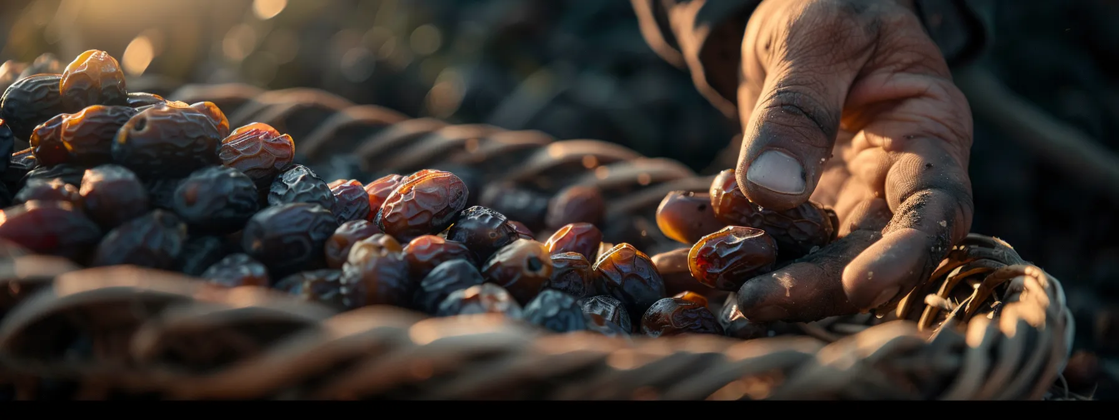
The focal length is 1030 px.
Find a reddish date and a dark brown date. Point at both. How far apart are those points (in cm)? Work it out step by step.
Reddish date: at (732, 257), depth ≈ 31.2 cm
Dark brown date: at (774, 223), depth ≈ 32.6 cm
Difference in the image plane ≈ 1.9 cm
Depth difference = 32.6 - 31.2 = 1.4 cm
Distance = √(difference in the image plane² + depth difference²) = √(1.9² + 1.4²) = 2.4 cm
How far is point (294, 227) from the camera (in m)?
0.284
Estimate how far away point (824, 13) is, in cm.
33.4
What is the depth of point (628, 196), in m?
0.427
